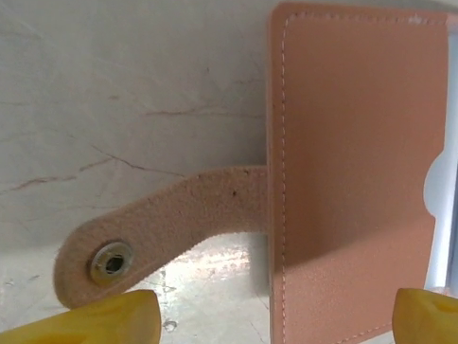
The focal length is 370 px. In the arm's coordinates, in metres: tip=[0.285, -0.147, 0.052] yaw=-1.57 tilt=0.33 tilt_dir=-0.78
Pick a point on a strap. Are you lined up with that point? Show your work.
Strap: at (119, 247)
Where the gripper would land: (263, 281)
Error right in the picture ~ -0.036 m
Error up in the picture ~ 0.018 m
Picture right, in the arm's axes = (cos(yaw), sin(yaw)) = (cos(-1.57), sin(-1.57)) = (0.001, -1.000)
Picture up, in the arm's axes = (-sin(yaw), cos(yaw)) = (1.000, 0.001)
Move = error right * picture right + error up * picture up = -0.036 * (0.001, -1.000) + 0.018 * (1.000, 0.001) = (0.018, 0.036) m
Target = tip + move = (0.285, -0.147) + (0.018, 0.036) = (0.303, -0.111) m
Length of the move = sqrt(0.018**2 + 0.036**2) = 0.040 m
Lined up (within 0.02 m)? 0.040 >= 0.02, so no
